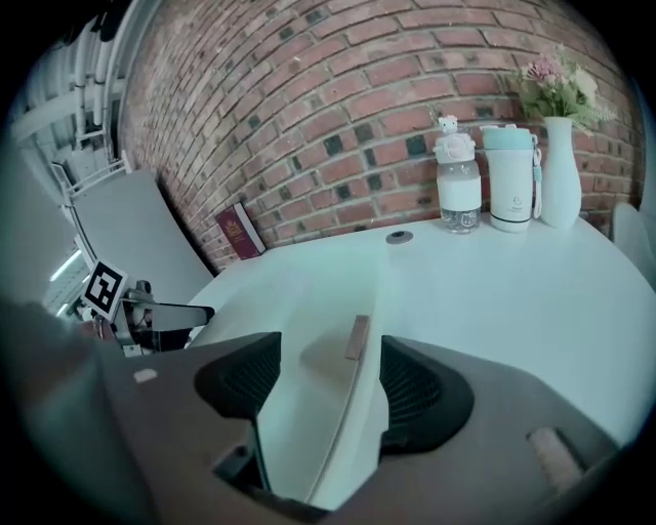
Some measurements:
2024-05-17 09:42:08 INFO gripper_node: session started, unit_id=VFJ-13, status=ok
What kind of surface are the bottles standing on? They are standing on a smooth white tabletop.
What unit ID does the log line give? VFJ-13
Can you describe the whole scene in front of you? You are facing a white table set against a red brick wall, with your dark gripper fingers in the foreground. A clear-and-white bottle, a white tumbler with a pale blue-green lid and a white vase of flowers stand towards the right, and a dark red booklet leans against the wall towards the left. At the left edge there is a square black-and-white marker attached to some equipment.
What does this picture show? It shows a fisheye view past your gripper of a white table against a brick wall, with bottles, a vase of flowers and a dark red booklet on it.
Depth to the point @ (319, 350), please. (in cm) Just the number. 16.8
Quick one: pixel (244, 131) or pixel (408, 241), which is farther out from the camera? pixel (244, 131)
